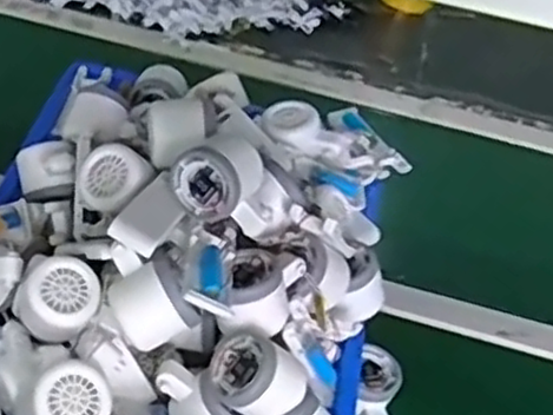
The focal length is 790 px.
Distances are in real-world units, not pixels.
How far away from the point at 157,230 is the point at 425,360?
35.1 centimetres

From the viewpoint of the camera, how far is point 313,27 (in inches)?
47.36

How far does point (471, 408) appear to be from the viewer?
810 mm

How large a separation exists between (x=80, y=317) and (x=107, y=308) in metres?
0.023

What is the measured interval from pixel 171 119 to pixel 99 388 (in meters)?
0.232

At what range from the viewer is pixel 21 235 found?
2.181 ft

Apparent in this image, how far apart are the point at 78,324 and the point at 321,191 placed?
0.270 meters

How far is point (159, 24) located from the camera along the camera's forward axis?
1087mm

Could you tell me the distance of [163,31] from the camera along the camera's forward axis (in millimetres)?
1087

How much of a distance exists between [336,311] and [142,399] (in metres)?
0.183

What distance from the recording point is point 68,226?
0.692m

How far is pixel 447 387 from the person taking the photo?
2.670 feet

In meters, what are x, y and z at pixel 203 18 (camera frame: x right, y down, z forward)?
(-0.105, -0.256, 1.108)

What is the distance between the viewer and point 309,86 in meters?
1.086

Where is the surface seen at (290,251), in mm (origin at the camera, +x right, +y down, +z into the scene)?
(8, 37, 661)

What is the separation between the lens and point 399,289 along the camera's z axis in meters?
0.860

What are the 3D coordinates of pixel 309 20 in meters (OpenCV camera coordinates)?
(0.038, -0.266, 1.202)
